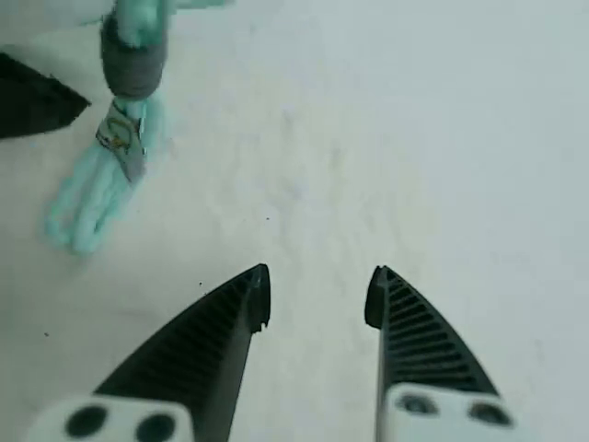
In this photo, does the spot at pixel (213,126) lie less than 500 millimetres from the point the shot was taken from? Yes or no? Yes
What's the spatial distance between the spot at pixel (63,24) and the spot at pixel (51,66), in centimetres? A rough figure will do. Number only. 3
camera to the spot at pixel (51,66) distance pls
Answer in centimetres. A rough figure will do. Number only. 23
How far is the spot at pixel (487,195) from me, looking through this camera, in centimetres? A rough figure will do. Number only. 27
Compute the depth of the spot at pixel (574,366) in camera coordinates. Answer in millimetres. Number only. 251
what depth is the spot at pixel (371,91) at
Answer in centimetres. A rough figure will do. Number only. 28
